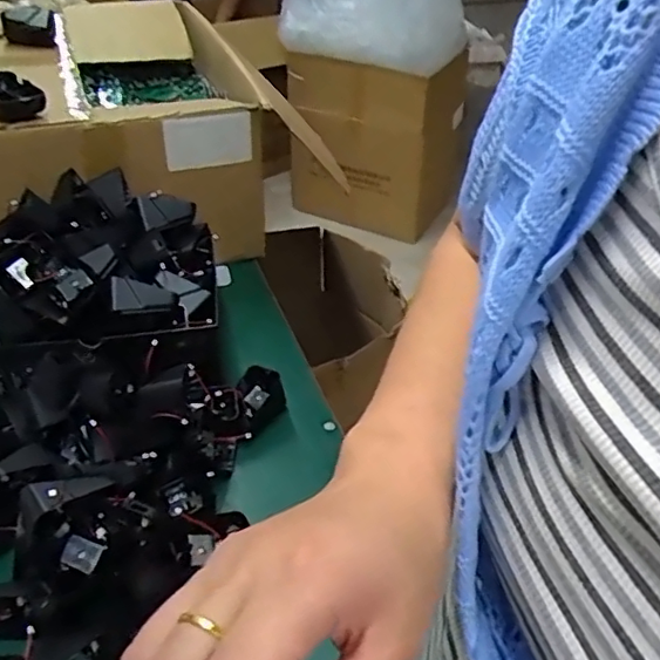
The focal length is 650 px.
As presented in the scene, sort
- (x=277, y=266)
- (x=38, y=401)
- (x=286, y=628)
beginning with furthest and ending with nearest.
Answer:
(x=277, y=266), (x=38, y=401), (x=286, y=628)

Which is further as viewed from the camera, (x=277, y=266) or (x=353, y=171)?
(x=353, y=171)

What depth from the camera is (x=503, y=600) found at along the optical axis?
26.4 centimetres

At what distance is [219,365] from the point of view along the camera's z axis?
64.7 centimetres

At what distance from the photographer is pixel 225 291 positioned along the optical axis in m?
0.821

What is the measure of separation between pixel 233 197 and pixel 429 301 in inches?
20.51

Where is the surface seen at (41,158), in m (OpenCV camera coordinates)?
(-0.307, -0.182, 0.700)

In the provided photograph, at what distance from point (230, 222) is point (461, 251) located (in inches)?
20.80

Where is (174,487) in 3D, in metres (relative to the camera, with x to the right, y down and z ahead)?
(-0.139, 0.140, 0.590)

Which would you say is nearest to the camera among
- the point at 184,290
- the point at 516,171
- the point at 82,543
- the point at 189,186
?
the point at 516,171

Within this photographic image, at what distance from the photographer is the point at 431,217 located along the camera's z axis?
2.297m

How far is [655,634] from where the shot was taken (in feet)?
0.553

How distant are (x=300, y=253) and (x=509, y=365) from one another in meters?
1.062

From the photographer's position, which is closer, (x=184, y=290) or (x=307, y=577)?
(x=307, y=577)

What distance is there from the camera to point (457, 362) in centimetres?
28.1

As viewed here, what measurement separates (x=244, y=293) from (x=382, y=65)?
1.597 m

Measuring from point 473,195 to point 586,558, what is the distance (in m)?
0.188

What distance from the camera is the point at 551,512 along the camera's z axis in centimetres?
20.4

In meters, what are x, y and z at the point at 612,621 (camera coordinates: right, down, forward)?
(0.078, 0.081, 0.181)

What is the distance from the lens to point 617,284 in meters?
0.187

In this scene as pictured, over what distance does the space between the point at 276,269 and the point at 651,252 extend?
3.544 ft

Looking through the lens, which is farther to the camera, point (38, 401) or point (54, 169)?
point (54, 169)

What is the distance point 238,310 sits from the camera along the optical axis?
79.2 centimetres
